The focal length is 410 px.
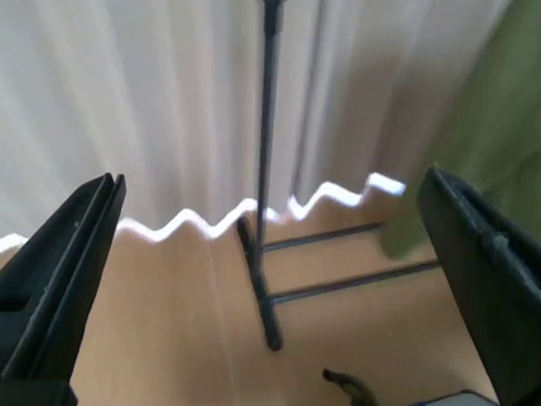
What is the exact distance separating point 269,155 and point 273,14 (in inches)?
11.27

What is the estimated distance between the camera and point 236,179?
122.8 cm

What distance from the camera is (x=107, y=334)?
43.33 inches

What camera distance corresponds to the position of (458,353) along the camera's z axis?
3.611ft

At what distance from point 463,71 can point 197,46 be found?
673 millimetres

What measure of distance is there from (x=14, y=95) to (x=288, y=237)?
83.0 cm

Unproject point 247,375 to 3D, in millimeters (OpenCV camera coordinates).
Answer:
(-60, 438, 1048)

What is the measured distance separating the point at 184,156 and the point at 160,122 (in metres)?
0.157

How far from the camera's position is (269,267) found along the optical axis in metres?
1.231

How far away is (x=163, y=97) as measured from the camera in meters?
0.938

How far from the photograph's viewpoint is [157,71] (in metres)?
0.874

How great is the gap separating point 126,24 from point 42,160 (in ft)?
1.363

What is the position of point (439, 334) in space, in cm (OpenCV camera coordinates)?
(44.5, 35.0, 113.0)

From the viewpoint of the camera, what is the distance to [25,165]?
3.133ft

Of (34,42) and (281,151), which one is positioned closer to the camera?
(34,42)

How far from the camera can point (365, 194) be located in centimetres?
140.6

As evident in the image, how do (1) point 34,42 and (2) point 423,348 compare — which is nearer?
(1) point 34,42

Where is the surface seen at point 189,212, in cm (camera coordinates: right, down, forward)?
(-26.1, 3.0, 131.4)

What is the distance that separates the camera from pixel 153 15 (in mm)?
779

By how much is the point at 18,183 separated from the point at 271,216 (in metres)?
0.730

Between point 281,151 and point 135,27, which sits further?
point 281,151
